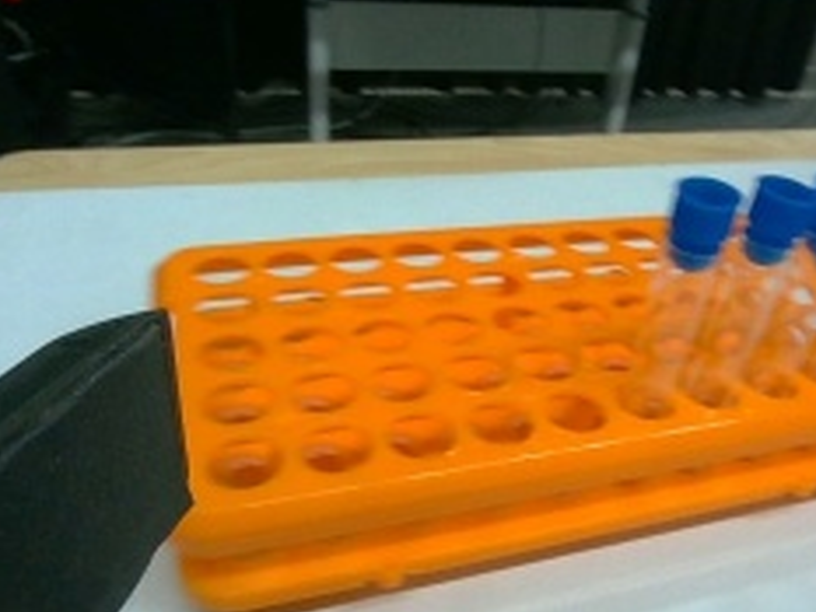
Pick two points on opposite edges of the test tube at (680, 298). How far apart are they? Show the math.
Real size ~ 1.6 cm
Opposite edges: (652, 291), (709, 306)
Size in pixels = sqrt((709 - 652)**2 + (306 - 291)**2) = 59 px
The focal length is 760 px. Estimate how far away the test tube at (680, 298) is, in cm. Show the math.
Depth = focal length * real size / size in pixels = 760 * 1.6 / 59 = 20.6 cm
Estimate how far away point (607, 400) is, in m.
0.222
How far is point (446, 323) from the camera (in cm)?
24.9
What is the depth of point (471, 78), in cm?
230.8
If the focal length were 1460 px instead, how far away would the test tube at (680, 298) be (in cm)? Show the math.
Depth = focal length * real size / size in pixels = 1460 * 1.6 / 59 = 39.6 cm
